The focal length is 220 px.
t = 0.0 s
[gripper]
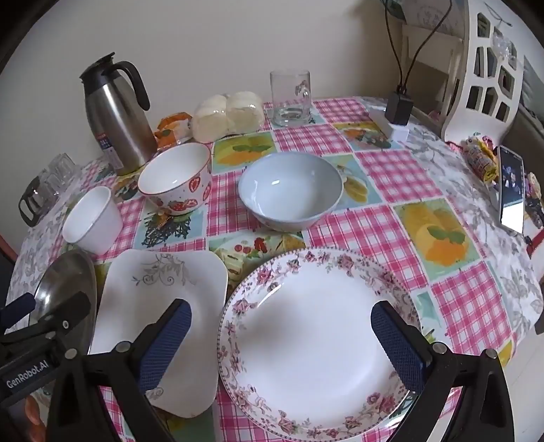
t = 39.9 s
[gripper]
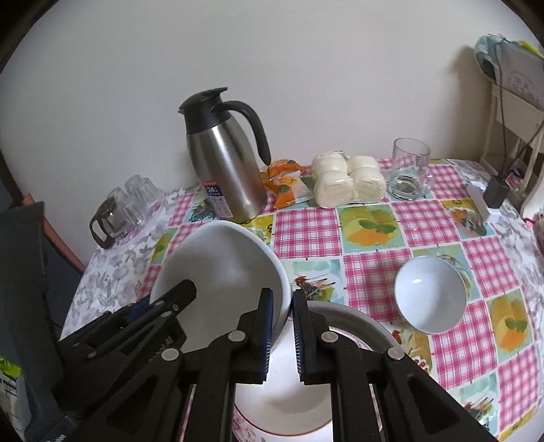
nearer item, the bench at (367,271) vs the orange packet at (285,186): bench
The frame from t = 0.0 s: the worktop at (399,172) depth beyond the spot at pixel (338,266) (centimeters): 10.4
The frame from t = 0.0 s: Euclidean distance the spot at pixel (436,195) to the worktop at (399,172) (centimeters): 7.4
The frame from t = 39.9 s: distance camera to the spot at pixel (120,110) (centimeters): 48.5
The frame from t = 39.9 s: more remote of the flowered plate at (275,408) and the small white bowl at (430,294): small white bowl
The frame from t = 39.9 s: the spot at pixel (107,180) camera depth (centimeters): 65.3
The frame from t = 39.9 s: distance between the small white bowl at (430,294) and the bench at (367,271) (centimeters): 11.3
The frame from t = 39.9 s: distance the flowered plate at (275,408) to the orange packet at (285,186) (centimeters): 39.4
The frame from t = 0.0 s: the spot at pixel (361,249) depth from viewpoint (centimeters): 23.3
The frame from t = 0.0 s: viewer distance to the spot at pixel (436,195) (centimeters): 27.4
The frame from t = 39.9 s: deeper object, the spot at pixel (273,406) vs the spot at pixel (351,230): spot at pixel (351,230)
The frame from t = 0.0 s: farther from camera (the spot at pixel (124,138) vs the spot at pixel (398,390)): spot at pixel (124,138)
